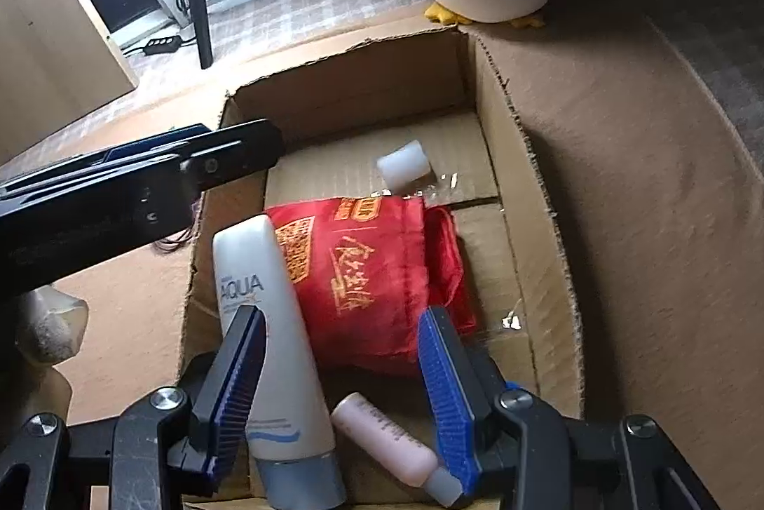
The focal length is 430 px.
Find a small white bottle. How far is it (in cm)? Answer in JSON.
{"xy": [405, 161], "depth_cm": 26.0}
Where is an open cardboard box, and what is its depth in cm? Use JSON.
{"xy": [521, 168], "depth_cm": 19.7}
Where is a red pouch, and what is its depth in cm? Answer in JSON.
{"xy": [366, 273], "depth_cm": 19.8}
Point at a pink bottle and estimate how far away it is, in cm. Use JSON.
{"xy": [387, 438], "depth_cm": 17.6}
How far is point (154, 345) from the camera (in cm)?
27.8
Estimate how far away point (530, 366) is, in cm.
18.8
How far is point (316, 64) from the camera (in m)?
0.273
